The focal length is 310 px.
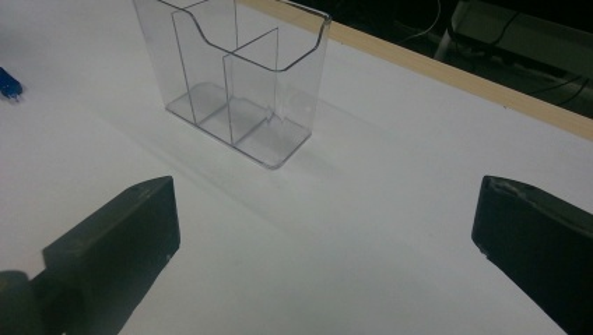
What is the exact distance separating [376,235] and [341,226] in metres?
0.02

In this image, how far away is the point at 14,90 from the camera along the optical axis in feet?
0.87

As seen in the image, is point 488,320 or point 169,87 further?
point 169,87

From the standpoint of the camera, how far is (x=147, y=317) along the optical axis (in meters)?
0.16

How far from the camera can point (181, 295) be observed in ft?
0.55

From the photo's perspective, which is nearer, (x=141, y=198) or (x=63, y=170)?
(x=141, y=198)

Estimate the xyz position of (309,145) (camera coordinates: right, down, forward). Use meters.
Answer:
(0.012, -0.018, 0.257)

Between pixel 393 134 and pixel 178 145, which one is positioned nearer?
pixel 178 145

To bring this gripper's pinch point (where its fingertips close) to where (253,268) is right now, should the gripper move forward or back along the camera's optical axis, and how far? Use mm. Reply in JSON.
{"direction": "forward", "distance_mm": 70}

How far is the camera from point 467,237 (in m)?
0.21

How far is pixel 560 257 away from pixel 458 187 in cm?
19.1

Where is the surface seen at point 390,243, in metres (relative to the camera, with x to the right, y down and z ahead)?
(0.063, 0.051, 0.202)

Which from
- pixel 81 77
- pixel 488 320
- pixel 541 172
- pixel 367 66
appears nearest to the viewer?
pixel 488 320

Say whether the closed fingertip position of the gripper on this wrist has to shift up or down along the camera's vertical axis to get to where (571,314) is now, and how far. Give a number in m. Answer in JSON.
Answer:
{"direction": "down", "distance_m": 0.024}

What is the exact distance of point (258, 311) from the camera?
0.17 metres

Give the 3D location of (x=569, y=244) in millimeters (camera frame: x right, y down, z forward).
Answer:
(56, 16, 61)

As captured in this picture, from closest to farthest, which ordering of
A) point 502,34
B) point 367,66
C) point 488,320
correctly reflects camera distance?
point 488,320
point 367,66
point 502,34

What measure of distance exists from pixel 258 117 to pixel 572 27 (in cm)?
145.8

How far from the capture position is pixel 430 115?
299mm

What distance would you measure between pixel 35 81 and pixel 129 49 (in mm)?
95

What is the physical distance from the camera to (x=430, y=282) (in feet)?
0.61

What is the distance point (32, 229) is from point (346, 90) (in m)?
0.28

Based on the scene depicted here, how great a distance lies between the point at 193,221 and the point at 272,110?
0.291ft

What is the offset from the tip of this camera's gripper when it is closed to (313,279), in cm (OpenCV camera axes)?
(0.2, 6.1, 6.8)

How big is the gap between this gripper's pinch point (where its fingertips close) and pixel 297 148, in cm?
14.3

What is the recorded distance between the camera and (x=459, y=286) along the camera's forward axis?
18.6cm

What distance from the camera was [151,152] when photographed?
23.8 cm
